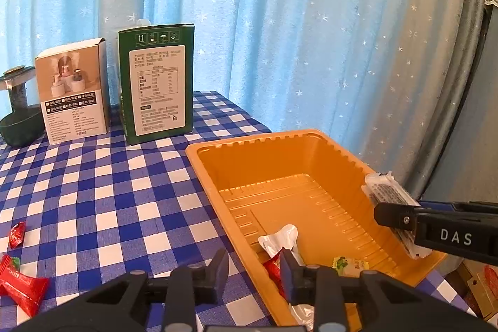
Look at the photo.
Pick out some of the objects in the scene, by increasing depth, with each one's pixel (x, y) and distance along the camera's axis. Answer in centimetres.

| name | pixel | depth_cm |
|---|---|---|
| white wrapped snack | [378, 187] | 20.9 |
| yellow candy packet | [344, 266] | 25.9 |
| green box | [156, 62] | 35.9 |
| brown cardboard box | [72, 83] | 36.2 |
| orange plastic bin | [256, 186] | 36.9 |

